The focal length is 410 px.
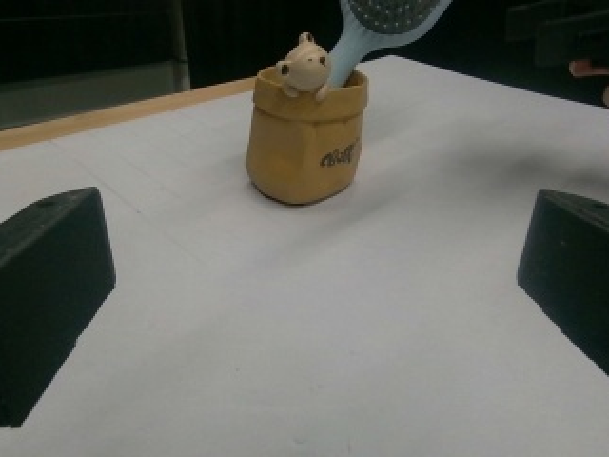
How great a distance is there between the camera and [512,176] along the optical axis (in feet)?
1.14

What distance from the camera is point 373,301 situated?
0.21 m

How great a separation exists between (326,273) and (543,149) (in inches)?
11.57

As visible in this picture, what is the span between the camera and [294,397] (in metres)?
0.17

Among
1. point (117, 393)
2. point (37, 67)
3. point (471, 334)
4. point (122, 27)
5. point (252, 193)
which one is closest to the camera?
point (117, 393)

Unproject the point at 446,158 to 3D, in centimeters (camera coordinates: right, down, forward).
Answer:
(12.5, -6.1, 36.6)

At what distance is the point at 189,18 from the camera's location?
177.1 centimetres

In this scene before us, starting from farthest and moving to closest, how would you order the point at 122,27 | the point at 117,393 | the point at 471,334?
the point at 122,27 > the point at 471,334 > the point at 117,393

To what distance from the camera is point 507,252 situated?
0.26 meters

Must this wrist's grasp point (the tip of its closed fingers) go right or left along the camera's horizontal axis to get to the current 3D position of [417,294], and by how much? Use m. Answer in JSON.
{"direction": "right", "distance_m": 0.058}

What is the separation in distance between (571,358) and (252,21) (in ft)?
7.07

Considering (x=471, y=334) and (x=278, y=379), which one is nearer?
(x=278, y=379)

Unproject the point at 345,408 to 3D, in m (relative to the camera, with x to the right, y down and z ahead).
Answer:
(0.016, 0.071, 0.164)

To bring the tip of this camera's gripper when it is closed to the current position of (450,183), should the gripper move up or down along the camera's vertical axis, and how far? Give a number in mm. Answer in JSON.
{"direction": "up", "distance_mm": 31}

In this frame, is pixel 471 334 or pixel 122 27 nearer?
pixel 471 334

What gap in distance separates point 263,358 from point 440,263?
122mm

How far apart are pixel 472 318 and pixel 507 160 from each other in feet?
0.71

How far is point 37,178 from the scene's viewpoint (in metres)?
0.30

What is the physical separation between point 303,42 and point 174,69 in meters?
1.73

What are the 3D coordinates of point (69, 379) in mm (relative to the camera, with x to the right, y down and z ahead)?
(-96, 62, 165)

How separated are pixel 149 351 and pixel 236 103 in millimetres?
334

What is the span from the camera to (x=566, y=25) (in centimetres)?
23.8

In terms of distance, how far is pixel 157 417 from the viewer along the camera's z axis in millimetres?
155

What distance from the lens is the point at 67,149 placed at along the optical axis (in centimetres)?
33.8

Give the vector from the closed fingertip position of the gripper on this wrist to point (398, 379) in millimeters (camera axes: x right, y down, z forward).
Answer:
(38, 69, 69)

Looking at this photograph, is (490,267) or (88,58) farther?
(88,58)

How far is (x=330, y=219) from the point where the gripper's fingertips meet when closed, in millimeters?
168
